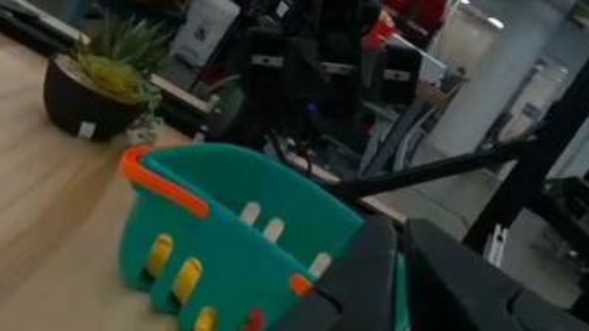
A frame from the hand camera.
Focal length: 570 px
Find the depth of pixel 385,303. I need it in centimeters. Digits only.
7.1
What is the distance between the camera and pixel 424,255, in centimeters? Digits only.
8.9
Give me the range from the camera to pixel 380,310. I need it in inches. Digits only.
2.7
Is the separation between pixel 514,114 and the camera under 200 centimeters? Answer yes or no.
no
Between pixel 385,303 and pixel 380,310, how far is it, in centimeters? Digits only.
0.2
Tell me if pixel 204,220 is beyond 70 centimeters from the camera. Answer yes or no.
no
